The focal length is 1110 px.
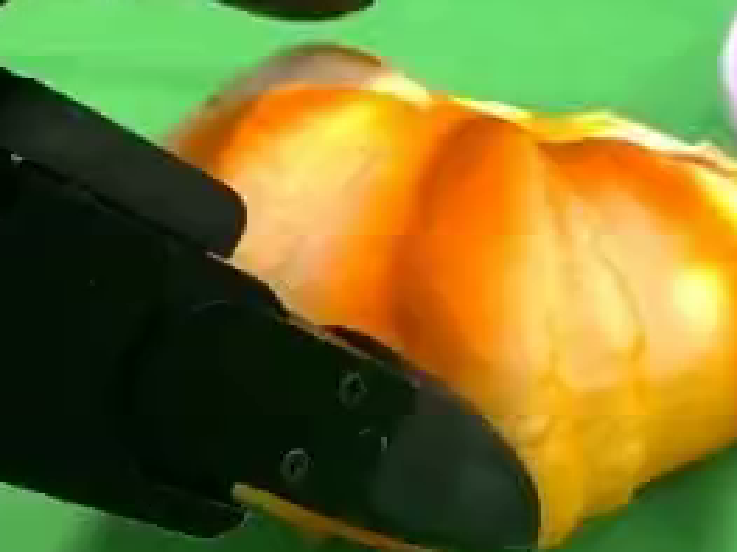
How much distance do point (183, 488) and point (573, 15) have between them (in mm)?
230

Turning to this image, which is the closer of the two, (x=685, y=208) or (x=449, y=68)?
(x=685, y=208)

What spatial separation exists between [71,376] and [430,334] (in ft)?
0.15

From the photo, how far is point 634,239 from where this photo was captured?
146 millimetres

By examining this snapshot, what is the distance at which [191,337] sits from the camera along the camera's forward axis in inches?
3.82

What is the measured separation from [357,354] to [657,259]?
56 millimetres

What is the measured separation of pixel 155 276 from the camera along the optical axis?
3.77 inches

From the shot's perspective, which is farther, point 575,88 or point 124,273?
point 575,88

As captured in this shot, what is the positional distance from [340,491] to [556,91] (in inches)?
6.88

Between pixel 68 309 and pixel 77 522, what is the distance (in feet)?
0.30

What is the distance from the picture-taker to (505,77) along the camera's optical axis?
0.901 ft

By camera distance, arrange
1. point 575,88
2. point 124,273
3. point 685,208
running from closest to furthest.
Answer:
point 124,273 → point 685,208 → point 575,88

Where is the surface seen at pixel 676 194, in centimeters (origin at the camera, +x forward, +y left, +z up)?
(14.8, -4.2, 1.1)

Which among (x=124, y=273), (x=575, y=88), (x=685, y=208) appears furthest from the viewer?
(x=575, y=88)

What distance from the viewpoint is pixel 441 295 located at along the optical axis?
0.12 meters

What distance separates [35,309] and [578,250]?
71mm

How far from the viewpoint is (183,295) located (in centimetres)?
9.8

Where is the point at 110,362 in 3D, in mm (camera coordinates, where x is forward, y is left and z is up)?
(94, 21, -7)

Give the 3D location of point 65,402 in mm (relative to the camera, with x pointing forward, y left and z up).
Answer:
(93, 24, -10)

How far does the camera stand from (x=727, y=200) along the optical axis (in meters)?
0.15

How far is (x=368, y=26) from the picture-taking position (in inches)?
12.34

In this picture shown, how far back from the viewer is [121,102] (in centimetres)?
29.6
